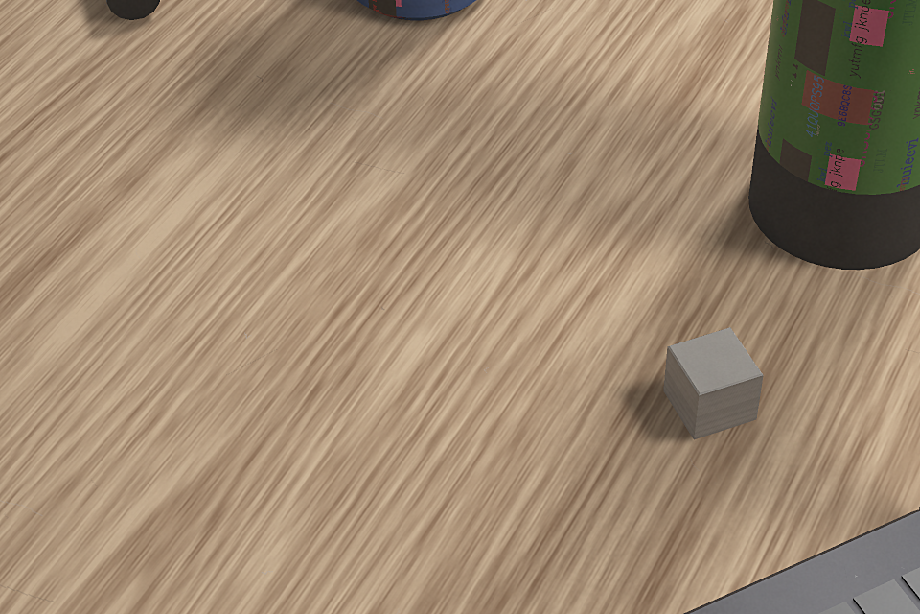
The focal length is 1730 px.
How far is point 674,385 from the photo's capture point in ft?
2.06

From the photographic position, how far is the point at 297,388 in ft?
2.12

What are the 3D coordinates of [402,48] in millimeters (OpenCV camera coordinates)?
(-26, -118, 788)

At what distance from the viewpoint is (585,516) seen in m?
0.60

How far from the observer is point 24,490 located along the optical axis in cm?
61.5

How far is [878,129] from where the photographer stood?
2.069 feet

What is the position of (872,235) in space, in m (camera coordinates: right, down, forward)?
(0.159, -0.028, 0.669)

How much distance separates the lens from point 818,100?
0.63m

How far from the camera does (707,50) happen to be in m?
0.78

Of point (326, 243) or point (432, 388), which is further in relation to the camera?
point (326, 243)

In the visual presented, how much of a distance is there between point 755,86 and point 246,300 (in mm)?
249

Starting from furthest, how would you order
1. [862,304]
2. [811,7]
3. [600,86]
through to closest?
[600,86]
[862,304]
[811,7]

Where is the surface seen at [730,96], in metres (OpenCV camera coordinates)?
(0.119, -0.092, 0.758)

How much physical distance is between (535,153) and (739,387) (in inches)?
6.66

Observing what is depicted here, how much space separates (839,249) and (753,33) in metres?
0.15

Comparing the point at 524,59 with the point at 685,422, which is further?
the point at 524,59

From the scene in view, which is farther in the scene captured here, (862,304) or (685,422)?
(862,304)

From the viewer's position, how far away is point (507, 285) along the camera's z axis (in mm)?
681

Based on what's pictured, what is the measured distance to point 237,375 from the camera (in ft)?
2.13

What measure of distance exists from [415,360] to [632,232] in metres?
0.11

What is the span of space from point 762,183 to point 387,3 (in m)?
0.21

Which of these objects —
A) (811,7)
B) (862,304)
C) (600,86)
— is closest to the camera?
(811,7)
